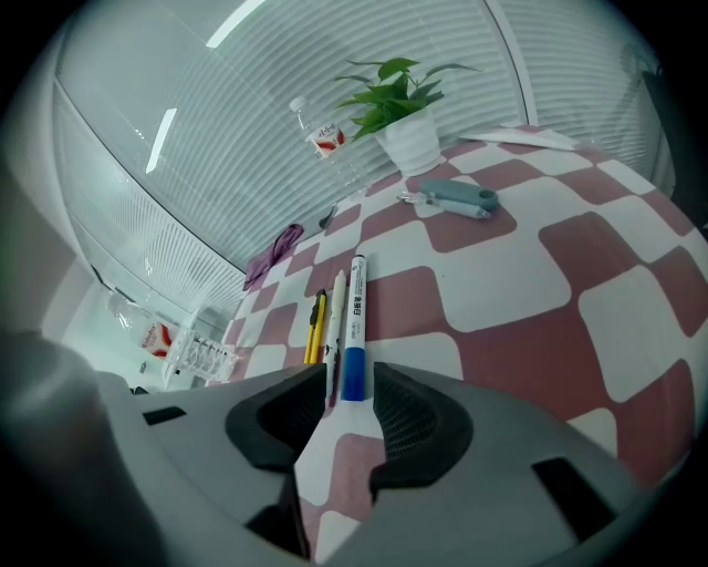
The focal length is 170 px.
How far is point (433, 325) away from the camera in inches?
4.45

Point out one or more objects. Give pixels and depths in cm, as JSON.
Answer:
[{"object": "white marker", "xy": [355, 327], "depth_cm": 13.3}, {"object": "white pen", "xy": [339, 306], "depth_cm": 16.7}]

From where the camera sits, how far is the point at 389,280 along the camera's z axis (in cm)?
16.2

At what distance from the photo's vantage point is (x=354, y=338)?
0.419ft

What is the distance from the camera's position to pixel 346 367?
0.403 feet

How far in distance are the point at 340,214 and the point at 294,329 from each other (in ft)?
0.834

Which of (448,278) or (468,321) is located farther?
(448,278)

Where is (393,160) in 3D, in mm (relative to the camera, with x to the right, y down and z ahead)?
(73, -218, 258)

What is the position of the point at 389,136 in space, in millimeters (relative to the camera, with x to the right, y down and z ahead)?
(57, -221, 206)

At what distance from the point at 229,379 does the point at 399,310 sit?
0.980 ft

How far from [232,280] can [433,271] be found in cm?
87.4

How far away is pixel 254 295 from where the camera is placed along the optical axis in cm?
36.6

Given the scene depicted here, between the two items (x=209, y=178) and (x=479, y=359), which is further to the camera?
(x=209, y=178)

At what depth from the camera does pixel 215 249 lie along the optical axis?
0.563 meters

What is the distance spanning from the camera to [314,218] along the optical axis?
40.8 cm

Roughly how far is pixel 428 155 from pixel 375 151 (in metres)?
0.146

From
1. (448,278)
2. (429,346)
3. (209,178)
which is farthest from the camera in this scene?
(209,178)

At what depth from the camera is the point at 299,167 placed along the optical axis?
1.221ft
